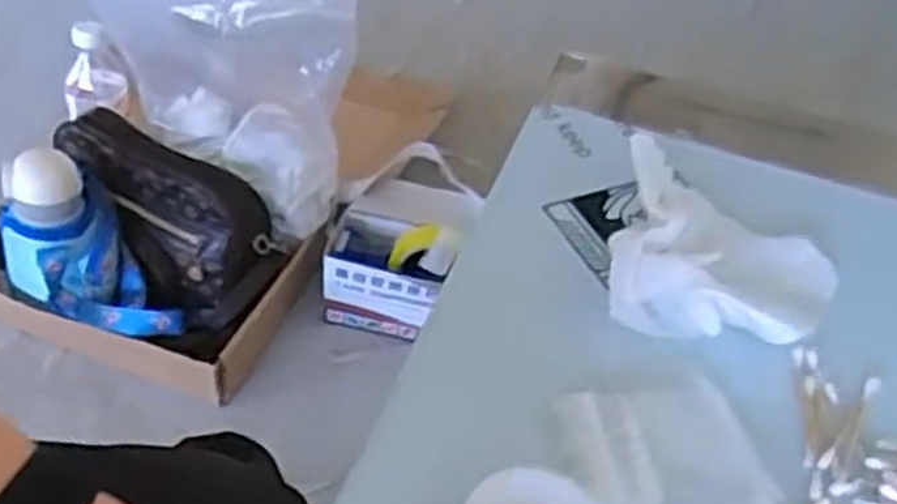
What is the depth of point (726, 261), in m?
0.503
